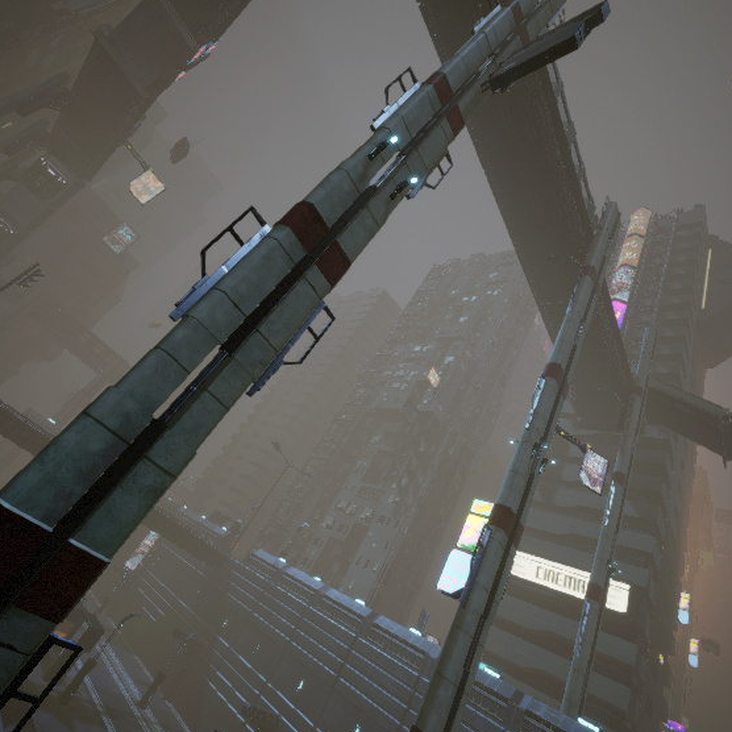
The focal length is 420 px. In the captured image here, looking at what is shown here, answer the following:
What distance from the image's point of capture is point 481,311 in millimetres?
78739

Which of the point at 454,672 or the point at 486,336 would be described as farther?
the point at 486,336

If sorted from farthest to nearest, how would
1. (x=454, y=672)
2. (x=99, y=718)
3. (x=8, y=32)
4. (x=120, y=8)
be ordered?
(x=120, y=8) > (x=8, y=32) > (x=99, y=718) > (x=454, y=672)

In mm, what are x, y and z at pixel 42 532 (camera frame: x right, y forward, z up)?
(-5370, 6967, -2770)

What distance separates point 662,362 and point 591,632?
3530 centimetres

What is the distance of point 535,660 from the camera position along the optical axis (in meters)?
34.7

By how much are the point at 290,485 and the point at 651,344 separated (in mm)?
56245

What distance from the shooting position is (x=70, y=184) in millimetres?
55979

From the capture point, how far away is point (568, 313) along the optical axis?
25929 mm

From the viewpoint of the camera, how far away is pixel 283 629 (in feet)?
117

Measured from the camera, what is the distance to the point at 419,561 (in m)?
57.2

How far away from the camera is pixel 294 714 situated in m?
30.2

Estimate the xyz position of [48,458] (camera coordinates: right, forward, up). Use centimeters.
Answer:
(-540, 714, -158)

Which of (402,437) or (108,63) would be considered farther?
(402,437)

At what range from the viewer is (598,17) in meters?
15.4

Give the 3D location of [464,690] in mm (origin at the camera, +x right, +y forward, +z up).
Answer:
(3726, 15909, -12359)

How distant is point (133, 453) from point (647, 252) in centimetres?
6979

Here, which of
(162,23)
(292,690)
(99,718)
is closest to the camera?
(99,718)

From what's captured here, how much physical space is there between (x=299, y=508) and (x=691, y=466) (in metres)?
52.7

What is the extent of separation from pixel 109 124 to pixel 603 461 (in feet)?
204

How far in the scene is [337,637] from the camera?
32.7 m

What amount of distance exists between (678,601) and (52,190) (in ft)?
293

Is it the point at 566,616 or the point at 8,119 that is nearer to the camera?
the point at 566,616
